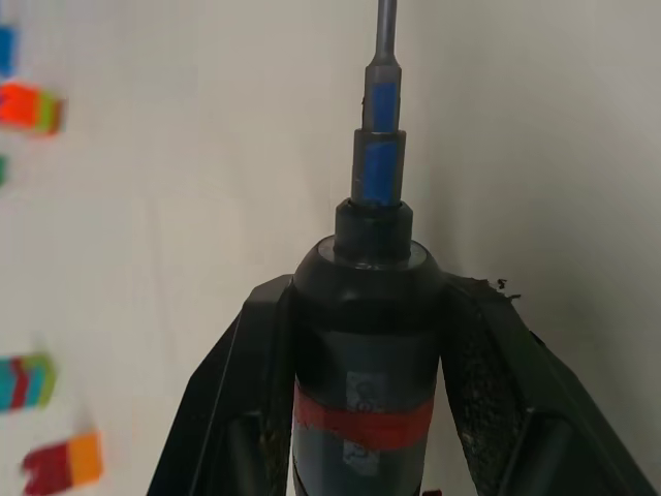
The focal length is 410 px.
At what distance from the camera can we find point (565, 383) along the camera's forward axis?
6.2cm

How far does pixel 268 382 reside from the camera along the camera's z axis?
63mm

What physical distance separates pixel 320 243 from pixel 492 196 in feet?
0.187

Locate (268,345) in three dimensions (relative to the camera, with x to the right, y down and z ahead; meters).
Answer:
(-0.010, 0.016, 0.067)

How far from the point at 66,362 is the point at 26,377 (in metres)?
0.039

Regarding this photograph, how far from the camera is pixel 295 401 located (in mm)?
90

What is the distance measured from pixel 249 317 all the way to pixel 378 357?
0.025m

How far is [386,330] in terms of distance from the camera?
2.99 inches

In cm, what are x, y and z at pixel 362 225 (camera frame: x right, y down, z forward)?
(0.6, -0.4, 7.8)

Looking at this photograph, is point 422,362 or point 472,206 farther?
point 472,206

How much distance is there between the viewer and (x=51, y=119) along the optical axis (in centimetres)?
36.6

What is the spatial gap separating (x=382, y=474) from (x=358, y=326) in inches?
1.37

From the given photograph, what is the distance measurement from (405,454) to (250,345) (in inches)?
1.73

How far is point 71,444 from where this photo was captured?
260mm

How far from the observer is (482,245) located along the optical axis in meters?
0.116

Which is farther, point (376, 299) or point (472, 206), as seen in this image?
point (472, 206)

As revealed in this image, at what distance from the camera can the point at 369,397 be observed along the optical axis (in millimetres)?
80

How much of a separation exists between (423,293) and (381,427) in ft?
0.094

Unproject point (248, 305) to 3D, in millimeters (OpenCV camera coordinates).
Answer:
(-16, 11, 78)

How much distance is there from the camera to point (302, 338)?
0.083 meters

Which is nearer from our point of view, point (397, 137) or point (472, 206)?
point (397, 137)
